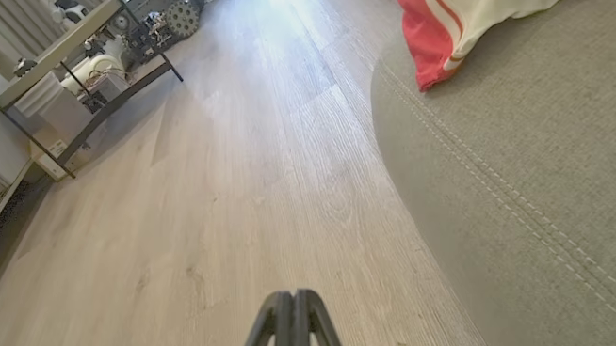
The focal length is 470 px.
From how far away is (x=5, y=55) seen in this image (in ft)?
8.906

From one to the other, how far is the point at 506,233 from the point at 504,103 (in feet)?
0.297

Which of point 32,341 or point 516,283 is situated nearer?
point 516,283

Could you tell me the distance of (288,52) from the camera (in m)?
1.794

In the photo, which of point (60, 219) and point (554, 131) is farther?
point (60, 219)

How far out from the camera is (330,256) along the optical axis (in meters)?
0.843

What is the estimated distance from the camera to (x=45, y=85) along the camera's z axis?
227.0 centimetres

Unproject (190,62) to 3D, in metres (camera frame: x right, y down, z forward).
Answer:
(-0.632, -0.587, 2.587)

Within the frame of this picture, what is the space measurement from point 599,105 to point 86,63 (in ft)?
10.514

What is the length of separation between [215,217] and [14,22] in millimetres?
2926

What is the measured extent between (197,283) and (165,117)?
1259 mm

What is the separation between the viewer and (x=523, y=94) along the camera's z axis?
29.7 cm

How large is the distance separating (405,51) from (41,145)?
2.230 metres

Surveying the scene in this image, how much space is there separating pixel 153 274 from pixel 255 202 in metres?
0.324

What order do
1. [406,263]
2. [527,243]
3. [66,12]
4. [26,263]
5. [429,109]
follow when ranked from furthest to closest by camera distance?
[66,12] → [26,263] → [406,263] → [429,109] → [527,243]

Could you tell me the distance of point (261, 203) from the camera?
1114 mm

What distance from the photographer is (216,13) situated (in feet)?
10.469

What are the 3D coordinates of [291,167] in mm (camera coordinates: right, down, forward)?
(-41, -10, 1161)

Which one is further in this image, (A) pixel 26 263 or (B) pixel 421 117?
(A) pixel 26 263

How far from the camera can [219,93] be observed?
1.930 metres

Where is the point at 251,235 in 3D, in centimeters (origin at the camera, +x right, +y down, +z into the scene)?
(-12.4, 14.1, 103.2)

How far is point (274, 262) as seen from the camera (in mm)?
919

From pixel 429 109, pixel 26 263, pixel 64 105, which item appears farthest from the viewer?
pixel 64 105
